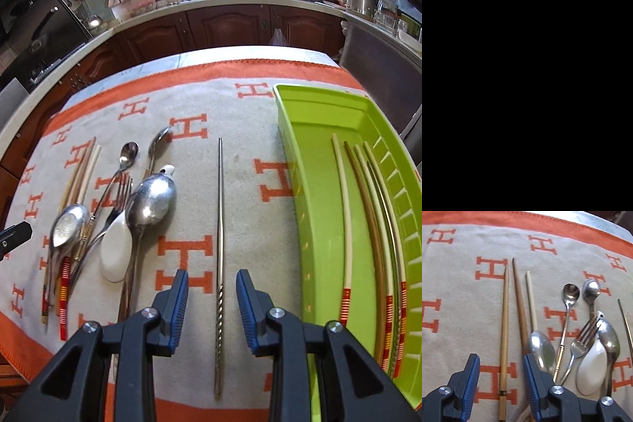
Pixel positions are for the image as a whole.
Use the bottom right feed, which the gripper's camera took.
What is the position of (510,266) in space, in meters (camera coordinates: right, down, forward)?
(-0.023, -0.071, 0.232)

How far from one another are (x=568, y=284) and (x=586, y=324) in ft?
0.20

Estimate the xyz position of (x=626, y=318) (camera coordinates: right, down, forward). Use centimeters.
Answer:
(16.6, 0.4, 24.6)

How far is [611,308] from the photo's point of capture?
0.25 m

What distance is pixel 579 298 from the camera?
0.781ft

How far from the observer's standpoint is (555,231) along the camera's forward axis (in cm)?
30.7

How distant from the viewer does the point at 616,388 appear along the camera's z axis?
18.9 centimetres

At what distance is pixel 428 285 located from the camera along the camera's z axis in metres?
0.19

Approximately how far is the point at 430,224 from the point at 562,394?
328 millimetres

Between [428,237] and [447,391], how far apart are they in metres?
0.26

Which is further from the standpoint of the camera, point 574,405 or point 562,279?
point 562,279

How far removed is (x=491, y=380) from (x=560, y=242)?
25.9 cm

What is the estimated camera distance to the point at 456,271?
20.7 centimetres

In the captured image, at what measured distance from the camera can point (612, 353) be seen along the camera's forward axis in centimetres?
19.1

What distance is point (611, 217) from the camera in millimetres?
951

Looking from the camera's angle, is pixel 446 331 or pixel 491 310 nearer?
pixel 446 331

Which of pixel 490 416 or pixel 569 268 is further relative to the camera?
pixel 569 268

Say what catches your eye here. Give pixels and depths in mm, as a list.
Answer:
- wooden chopstick (503, 337): 181 mm
